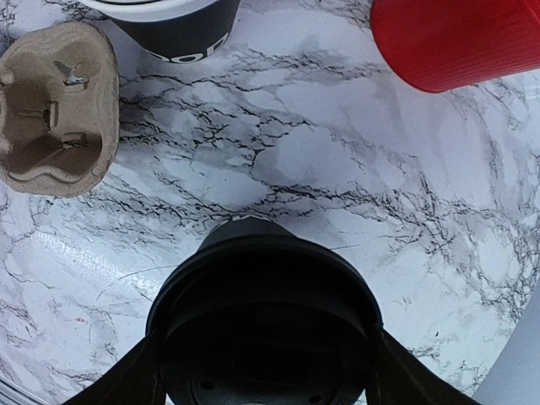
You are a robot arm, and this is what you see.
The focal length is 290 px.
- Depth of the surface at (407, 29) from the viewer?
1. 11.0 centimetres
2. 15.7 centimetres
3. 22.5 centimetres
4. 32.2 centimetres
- 2
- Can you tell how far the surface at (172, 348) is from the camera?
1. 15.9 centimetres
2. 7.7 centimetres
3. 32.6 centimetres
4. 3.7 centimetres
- 2
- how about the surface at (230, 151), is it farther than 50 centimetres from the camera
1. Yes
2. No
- 2
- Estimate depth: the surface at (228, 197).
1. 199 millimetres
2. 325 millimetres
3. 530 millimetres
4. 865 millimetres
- 1
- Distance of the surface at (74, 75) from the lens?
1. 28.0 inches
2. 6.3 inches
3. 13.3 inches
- 2
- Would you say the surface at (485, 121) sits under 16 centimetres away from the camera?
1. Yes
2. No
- 2
